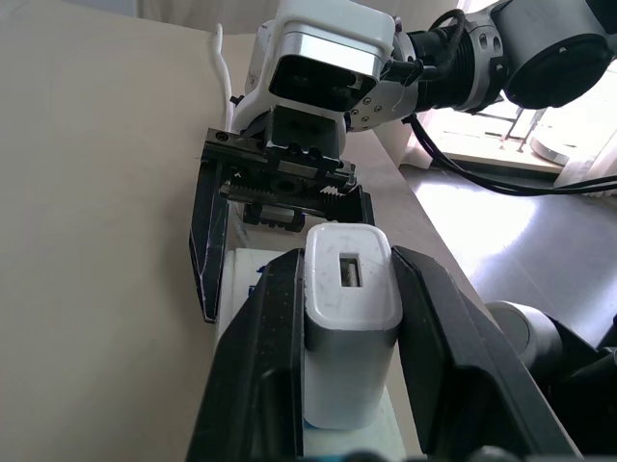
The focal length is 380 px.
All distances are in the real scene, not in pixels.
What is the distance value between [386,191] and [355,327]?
0.218 metres

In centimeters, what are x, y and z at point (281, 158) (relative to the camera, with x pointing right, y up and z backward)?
(-1.3, 3.5, -17.7)

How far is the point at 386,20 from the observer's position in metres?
0.138

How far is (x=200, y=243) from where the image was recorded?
157 millimetres

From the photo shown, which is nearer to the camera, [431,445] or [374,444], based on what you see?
[431,445]

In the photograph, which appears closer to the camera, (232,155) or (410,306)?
(410,306)

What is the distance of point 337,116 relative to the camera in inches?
7.28

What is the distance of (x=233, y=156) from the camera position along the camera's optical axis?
0.173m

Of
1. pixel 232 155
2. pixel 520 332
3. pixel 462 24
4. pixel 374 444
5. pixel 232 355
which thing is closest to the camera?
pixel 232 355

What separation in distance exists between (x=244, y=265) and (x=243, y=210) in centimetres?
6.8

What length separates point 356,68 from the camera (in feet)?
0.452

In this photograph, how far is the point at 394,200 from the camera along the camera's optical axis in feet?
0.910

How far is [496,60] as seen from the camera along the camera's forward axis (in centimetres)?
24.7

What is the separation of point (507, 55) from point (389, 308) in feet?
0.790

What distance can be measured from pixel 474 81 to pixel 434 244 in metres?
0.115

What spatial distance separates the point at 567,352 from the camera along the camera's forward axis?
344mm

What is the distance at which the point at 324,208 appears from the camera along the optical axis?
7.89 inches

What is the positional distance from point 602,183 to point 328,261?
0.265m

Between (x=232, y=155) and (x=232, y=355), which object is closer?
(x=232, y=355)

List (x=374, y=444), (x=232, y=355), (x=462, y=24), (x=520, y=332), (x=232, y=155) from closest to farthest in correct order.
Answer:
(x=232, y=355) < (x=374, y=444) < (x=232, y=155) < (x=462, y=24) < (x=520, y=332)

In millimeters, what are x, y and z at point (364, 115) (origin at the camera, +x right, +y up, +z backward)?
(39, 83, -267)

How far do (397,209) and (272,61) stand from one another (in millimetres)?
151

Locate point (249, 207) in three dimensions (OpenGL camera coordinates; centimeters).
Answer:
(-3.2, 1.4, -20.2)
